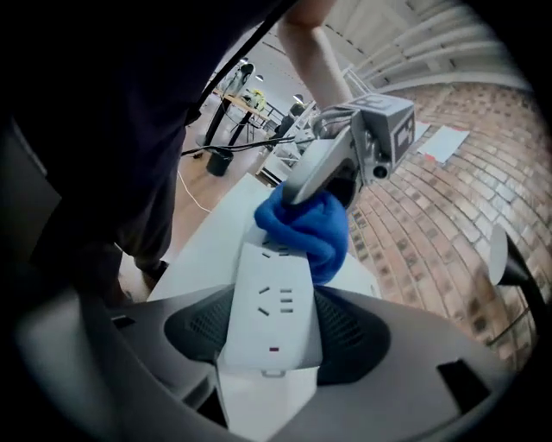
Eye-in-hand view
the power strip at (268, 293) camera range (mm): 84
point (182, 162) distance from viewpoint (mm): 1091
farther object (point (221, 127) | point (313, 158)): point (221, 127)
the power strip at (268, 293)–point (341, 175) distance (mm): 153
point (328, 226) camera depth (mm): 101
point (222, 230) camera distance (mm): 145
